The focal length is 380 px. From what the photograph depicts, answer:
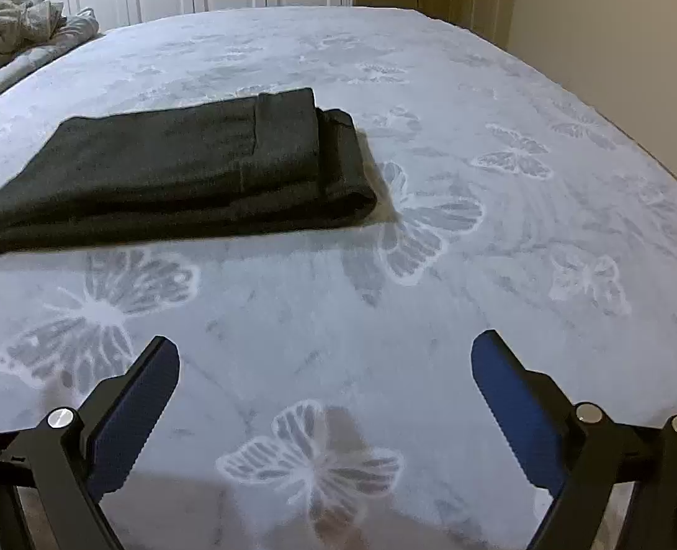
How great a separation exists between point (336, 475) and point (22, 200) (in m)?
0.263

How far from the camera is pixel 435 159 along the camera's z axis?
30.9 centimetres

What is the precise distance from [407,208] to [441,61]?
493 millimetres

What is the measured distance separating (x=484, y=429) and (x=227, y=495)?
0.107m

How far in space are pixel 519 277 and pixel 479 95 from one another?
1.142 ft

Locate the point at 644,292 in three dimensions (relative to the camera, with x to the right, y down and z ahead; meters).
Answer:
(0.208, 0.019, 0.200)

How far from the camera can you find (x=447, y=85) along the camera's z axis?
0.476 metres

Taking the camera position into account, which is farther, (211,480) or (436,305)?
(436,305)

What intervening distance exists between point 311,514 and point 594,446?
0.342 ft

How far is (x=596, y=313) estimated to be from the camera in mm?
189

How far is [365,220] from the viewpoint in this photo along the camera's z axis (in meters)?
0.244

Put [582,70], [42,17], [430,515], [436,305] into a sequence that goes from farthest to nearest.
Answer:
[582,70], [42,17], [436,305], [430,515]

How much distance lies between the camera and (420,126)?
1.183 feet

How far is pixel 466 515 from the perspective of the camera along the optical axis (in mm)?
122

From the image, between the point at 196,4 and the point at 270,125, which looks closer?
the point at 270,125

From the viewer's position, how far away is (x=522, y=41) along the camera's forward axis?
1971mm

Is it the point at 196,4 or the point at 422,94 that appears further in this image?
the point at 196,4

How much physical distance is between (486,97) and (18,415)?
565mm

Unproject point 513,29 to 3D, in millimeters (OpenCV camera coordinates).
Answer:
(1234, -1625, 2026)

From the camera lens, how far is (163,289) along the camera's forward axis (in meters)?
0.198

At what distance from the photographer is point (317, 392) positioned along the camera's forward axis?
162mm

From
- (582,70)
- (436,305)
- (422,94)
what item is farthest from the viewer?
(582,70)

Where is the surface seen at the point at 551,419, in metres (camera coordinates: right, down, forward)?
(0.048, 0.034, 0.072)
